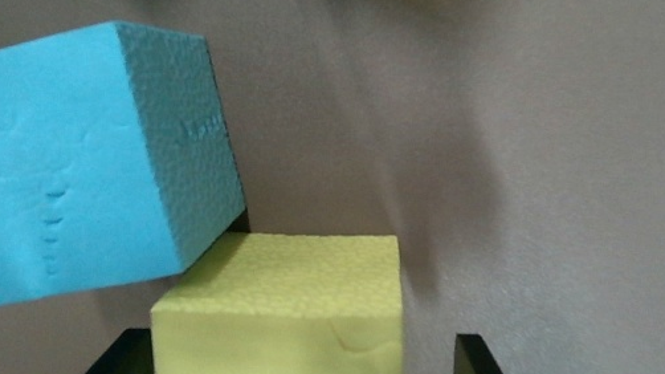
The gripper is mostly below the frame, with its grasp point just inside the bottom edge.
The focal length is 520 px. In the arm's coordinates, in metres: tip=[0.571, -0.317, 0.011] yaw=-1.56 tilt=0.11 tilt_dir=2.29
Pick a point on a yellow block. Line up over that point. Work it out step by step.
Yellow block: at (281, 361)
Where the gripper would land: (304, 360)
Error right in the image ≈ 0.001 m
Error up in the image ≈ 0.024 m
Image right, in the arm's axes = (cos(yaw), sin(yaw)) = (cos(-1.56), sin(-1.56)) = (0.011, -1.000)
Image up, in the arm's axes = (-sin(yaw), cos(yaw)) = (1.000, 0.011)
Move = error right × image right + error up × image up = 0.001 × (0.011, -1.000) + 0.024 × (1.000, 0.011) = (0.024, -0.001) m
Goal = tip + move = (0.571, -0.317) + (0.024, -0.001) = (0.595, -0.318) m
Length of the move = √(0.024² + (-0.001)²) = 0.024 m
Lined up before moving (within 0.02 m)? 0.024 ≥ 0.02, so no
